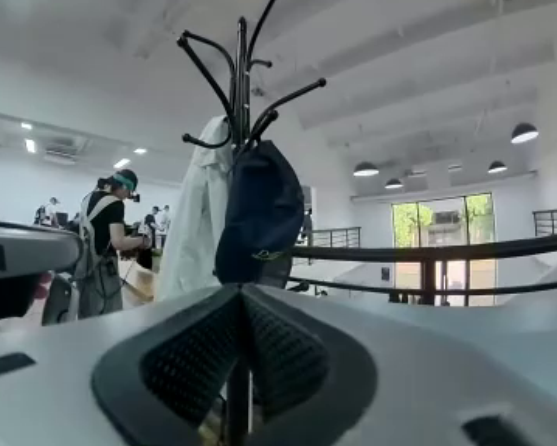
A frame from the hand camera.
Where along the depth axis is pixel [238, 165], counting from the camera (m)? 0.417
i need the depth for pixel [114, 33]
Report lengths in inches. 73.5
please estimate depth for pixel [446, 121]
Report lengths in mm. 4332
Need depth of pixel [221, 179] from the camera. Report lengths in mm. 583
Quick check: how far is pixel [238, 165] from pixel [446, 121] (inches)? 226.3
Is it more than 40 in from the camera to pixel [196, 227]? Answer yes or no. no
